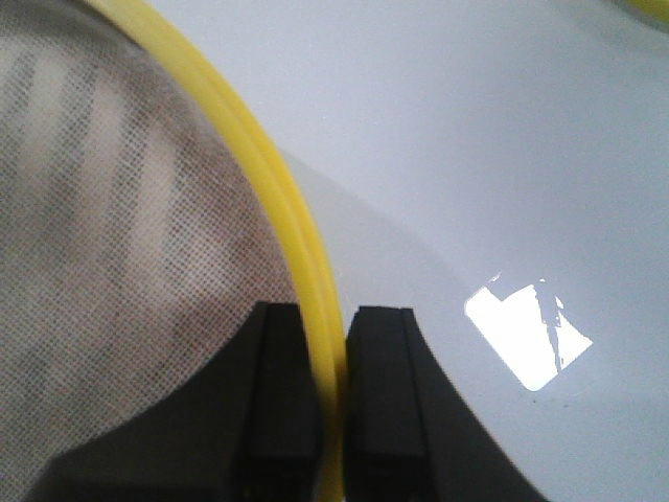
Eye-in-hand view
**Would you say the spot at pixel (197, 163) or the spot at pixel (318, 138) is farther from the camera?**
the spot at pixel (318, 138)

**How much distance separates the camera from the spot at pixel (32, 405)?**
6.2 in

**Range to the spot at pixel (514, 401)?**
9.4 in

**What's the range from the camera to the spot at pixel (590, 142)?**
9.8 in

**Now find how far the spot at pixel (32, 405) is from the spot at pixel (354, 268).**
5.3 in

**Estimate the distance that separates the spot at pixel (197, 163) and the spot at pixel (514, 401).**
7.1 in

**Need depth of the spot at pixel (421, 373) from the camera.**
3.6 in

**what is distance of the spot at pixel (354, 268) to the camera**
9.4 in

